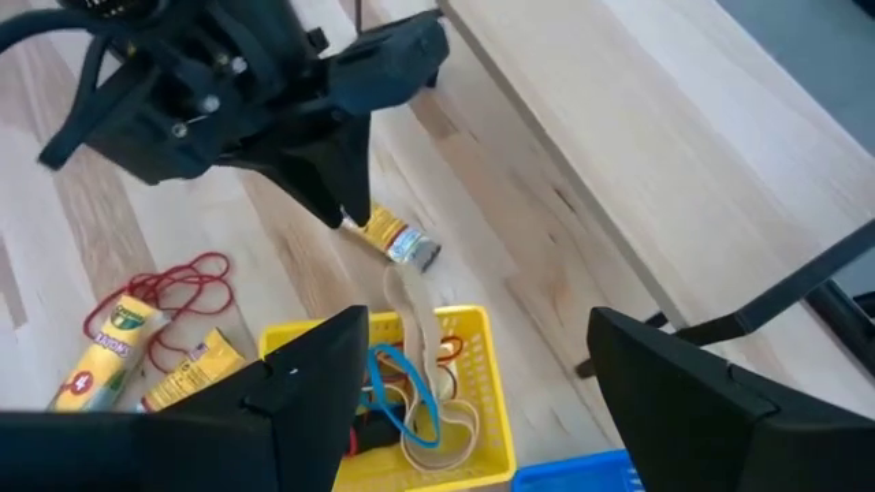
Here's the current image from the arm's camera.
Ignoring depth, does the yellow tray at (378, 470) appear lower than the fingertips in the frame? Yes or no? yes
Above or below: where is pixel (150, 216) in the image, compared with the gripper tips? above
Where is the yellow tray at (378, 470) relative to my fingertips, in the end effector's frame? 5.3 cm left, then 19.9 cm down, then 13.8 cm forward
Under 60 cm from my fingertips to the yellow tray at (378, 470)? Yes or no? yes
